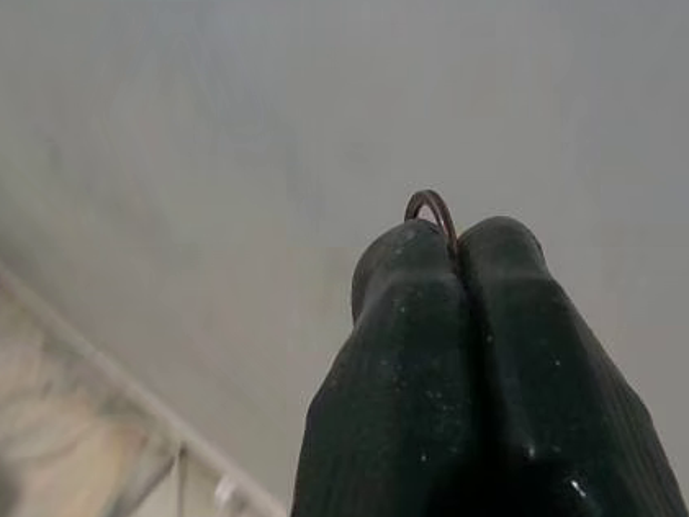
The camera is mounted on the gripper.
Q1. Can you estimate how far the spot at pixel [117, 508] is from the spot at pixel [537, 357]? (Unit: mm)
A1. ~1164 mm

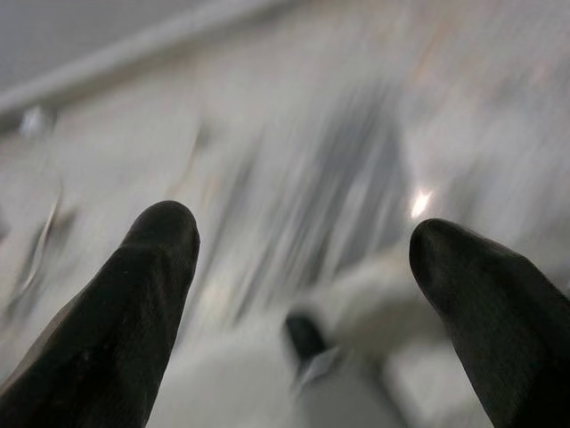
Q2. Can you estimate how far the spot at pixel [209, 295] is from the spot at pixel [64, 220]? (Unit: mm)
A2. ~310 mm

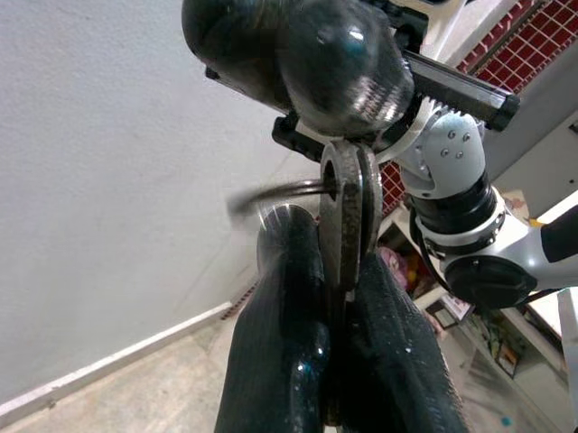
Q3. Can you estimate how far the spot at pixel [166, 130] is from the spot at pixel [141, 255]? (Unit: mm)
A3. ~252 mm

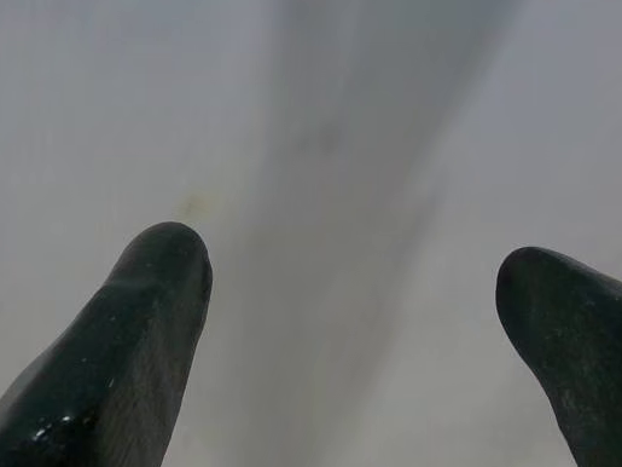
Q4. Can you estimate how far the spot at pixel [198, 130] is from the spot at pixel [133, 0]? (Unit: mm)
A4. ~62 mm

